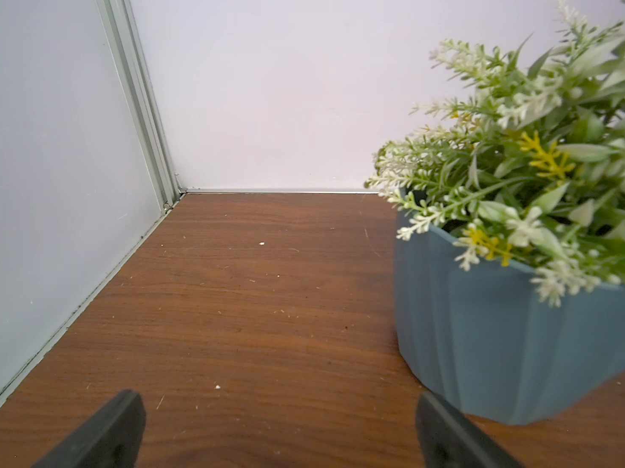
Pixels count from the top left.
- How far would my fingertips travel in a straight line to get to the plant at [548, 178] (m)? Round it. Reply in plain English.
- Estimated at 0.13m.
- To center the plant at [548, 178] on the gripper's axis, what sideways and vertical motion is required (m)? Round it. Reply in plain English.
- Move 0.11m right and 0.05m up.
